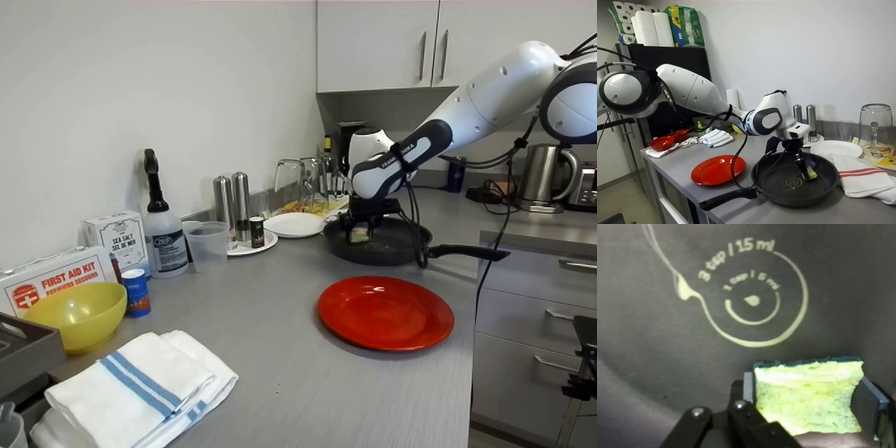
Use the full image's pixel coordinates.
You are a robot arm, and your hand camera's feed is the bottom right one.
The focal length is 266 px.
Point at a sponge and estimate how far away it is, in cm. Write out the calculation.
Pixel: (810, 397)
Edges: (808, 360), (811, 432)
Span in pixels = sqrt((811 - 808)**2 + (432 - 360)**2) = 72 px
Actual span ~ 4.4 cm
Distance from the camera = focal length * actual span / span in pixels = 266 * 4.4 / 72 = 16.3 cm
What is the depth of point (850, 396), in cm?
15.8
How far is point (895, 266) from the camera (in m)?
0.130
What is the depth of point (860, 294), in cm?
13.9
